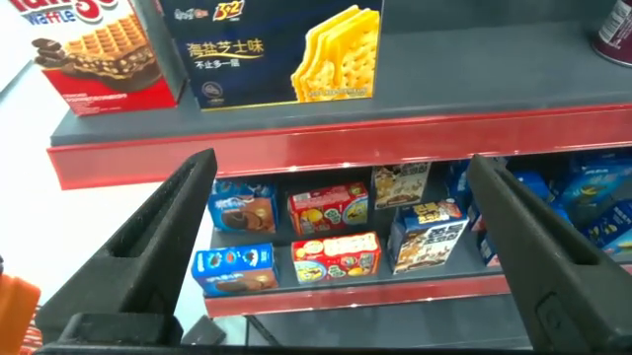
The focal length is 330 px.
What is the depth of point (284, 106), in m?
0.30
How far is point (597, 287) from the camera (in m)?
0.07
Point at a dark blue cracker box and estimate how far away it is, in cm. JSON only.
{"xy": [277, 49], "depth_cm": 25.9}
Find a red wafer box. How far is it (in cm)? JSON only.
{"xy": [98, 49], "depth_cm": 26.3}
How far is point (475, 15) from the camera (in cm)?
40.8
